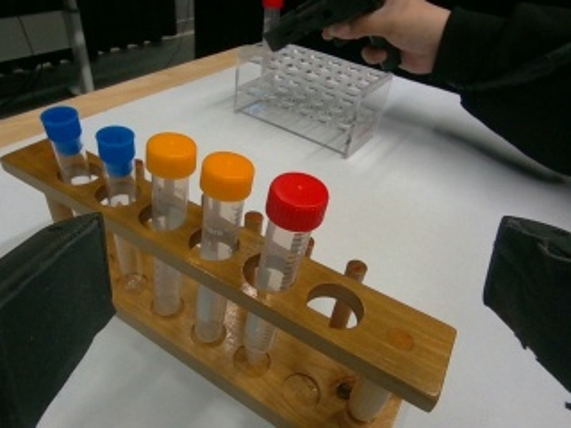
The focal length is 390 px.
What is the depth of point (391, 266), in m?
0.292
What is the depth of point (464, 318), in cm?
26.0
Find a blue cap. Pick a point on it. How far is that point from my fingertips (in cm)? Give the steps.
Where the fingertips would meet: at (293, 240), depth: about 11.4 cm
Blue cap: at (115, 138), depth: about 17.0 cm
Ahead = object depth - fingertip depth = 17.0 - 11.4 = 5.6 cm
Right of the fingertips: about -7.4 cm
Down from the fingertips: about -4.1 cm
Distance = sqrt(ahead^2 + right^2 + down^2) = sqrt(5.6^2 + (-7.4)^2 + (-4.1)^2) = 10.1 cm
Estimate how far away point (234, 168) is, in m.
0.151
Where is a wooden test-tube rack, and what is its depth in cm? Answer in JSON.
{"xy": [393, 350], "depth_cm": 13.9}
